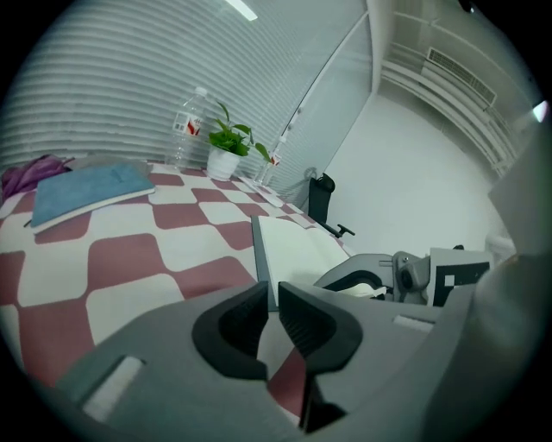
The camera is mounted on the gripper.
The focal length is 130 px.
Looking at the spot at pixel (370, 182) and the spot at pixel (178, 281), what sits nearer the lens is the spot at pixel (178, 281).
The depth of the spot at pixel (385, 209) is one hundred forty-one centimetres.
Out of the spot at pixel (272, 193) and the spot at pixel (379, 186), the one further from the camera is the spot at pixel (379, 186).
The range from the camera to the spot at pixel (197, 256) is fifteen centimetres.
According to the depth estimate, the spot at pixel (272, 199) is forty-five centimetres from the camera.
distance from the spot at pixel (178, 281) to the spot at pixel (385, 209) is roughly two hundred three centimetres
